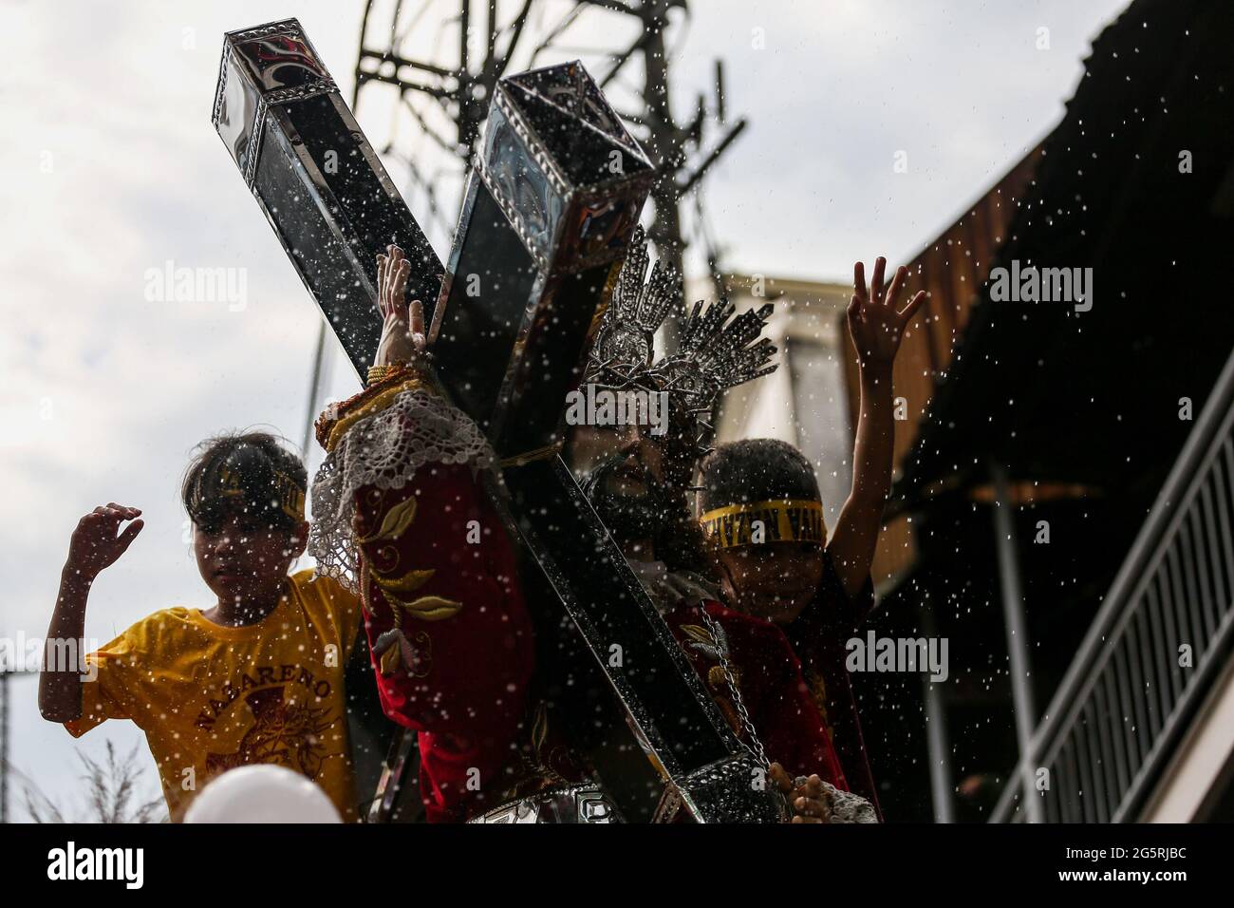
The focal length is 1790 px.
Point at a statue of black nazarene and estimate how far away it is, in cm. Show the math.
Position in the image: (485, 452)
Endpoints: (294, 20), (596, 817)
Size in pixels = sqrt((596 - 294)^2 + (817 - 20)^2) = 852 px
Actual size: about 124.2 cm
Distance = focal length * actual size / size in pixels = 1790 * 124.2 / 852 = 260.9 cm
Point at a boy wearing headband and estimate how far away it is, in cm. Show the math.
Position in the image: (796, 531)
Endpoints: (855, 791), (859, 264)
Size in pixels = sqrt((859 - 855)^2 + (791 - 264)^2) = 527 px
Actual size: about 89.8 cm
Distance = focal length * actual size / size in pixels = 1790 * 89.8 / 527 = 305.0 cm
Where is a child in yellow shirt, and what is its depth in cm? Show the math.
Position in the image: (216, 648)
Endpoints: (179, 818), (216, 440)
Size in pixels = sqrt((216 - 179)^2 + (818 - 440)^2) = 380 px
Actual size: about 59.0 cm
Distance = focal length * actual size / size in pixels = 1790 * 59.0 / 380 = 277.9 cm
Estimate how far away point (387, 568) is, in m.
2.556
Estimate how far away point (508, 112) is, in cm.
242.2
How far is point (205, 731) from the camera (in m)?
2.766
